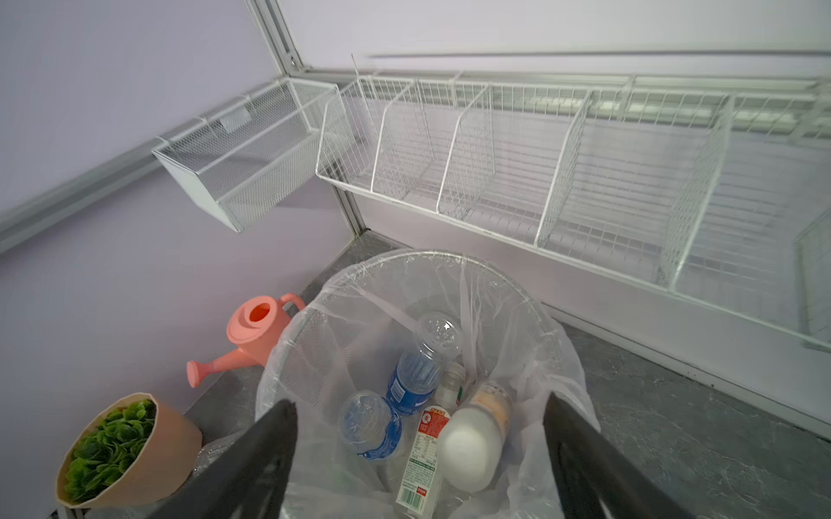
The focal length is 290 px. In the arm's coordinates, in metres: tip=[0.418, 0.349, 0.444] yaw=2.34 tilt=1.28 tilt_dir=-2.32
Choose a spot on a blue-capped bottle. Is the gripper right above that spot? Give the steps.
Blue-capped bottle: at (425, 359)
Spot straight below the gripper: below the picture
Gap right in the picture ≈ -0.042 m
Gap up in the picture ≈ 0.169 m
Picture right, in the arm's axes = (cos(yaw), sin(yaw)) = (cos(2.34), sin(2.34)) = (-0.696, 0.718)
Picture up, in the arm's axes = (-sin(yaw), cos(yaw)) = (-0.718, -0.696)
Move = gap right × picture right + gap up × picture up = -0.042 × (-0.696, 0.718) + 0.169 × (-0.718, -0.696) = (-0.092, -0.148) m
Target = tip + move = (0.418, 0.349) + (-0.092, -0.148) = (0.326, 0.201) m
Length of the move = √((-0.092)² + (-0.148)²) = 0.174 m
Lined up (within 0.02 m)? 0.174 ≥ 0.02, so no
